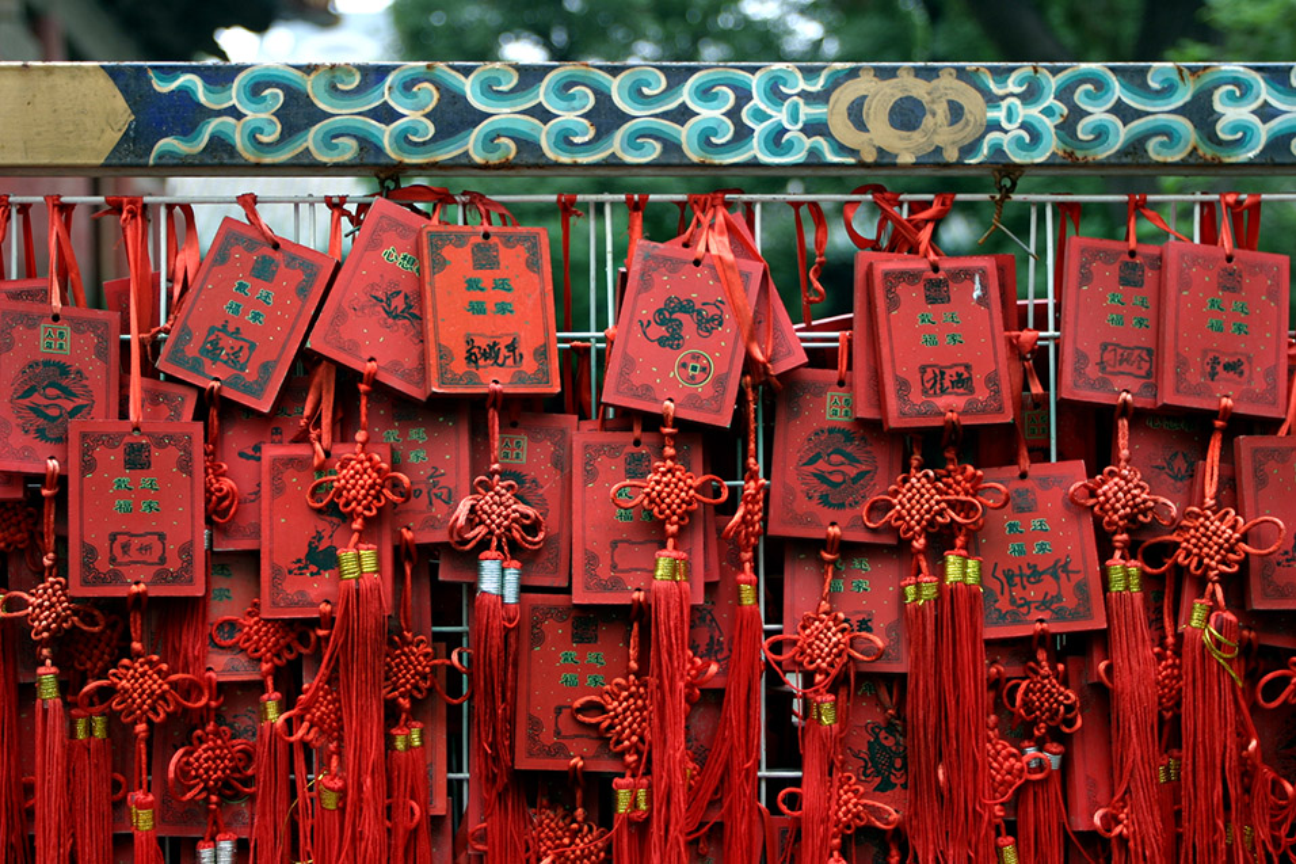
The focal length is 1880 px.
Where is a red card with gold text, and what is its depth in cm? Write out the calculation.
Location: (378, 303)
Edges: (378, 383), (384, 198)
Span in pixels = sqrt((384 - 378)^2 + (383 - 198)^2) = 185 px
Physical span ≈ 11.5 cm
Distance from the camera = focal length * physical span / span in pixels = 1880 * 11.5 / 185 = 116.9 cm
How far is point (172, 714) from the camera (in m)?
1.174
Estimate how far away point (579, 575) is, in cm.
115.8
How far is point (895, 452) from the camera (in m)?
1.184
